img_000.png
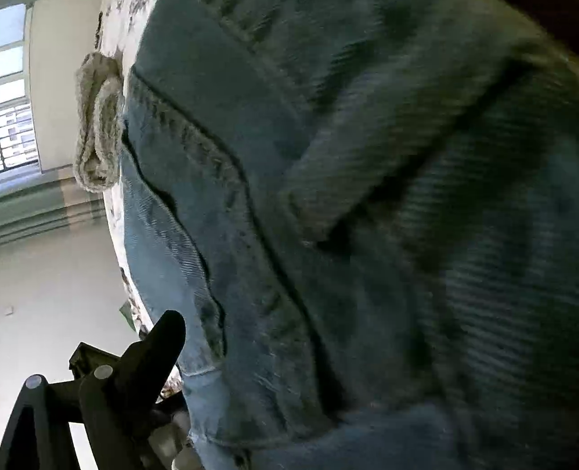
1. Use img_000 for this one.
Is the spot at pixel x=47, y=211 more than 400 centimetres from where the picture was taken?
no
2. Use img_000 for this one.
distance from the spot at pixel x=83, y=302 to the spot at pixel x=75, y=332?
The distance is about 26 centimetres.
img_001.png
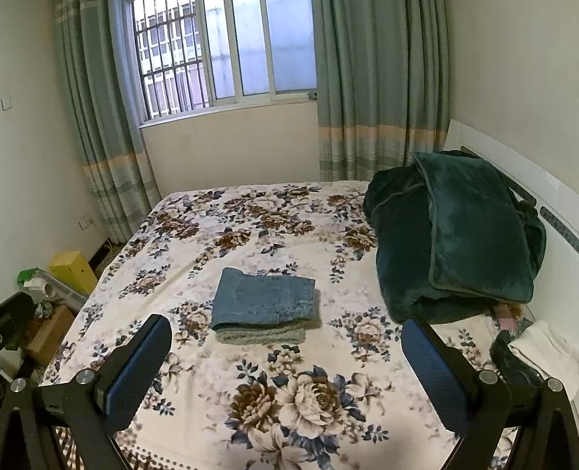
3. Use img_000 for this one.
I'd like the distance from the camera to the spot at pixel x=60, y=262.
It's about 174 centimetres away.
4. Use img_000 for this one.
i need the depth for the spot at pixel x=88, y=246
197 centimetres from the camera.
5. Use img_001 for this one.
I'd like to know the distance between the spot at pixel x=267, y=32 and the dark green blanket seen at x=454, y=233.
Looks like 165 centimetres.
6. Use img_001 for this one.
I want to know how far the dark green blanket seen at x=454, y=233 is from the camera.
Somewhere near 73 centimetres.
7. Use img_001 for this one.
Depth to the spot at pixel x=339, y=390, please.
Roughly 67 centimetres from the viewpoint.
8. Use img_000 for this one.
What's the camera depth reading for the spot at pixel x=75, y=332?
The spot at pixel x=75, y=332 sits about 150 centimetres away.
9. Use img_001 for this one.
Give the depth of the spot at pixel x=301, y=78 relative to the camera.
It's about 167 centimetres away.
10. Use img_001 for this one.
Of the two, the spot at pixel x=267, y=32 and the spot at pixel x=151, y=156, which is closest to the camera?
The spot at pixel x=267, y=32, by the look of it.
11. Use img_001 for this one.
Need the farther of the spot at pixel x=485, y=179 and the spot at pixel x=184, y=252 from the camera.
The spot at pixel x=184, y=252, by depth.
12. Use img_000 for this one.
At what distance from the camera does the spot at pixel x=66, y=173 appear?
About 149 centimetres from the camera.
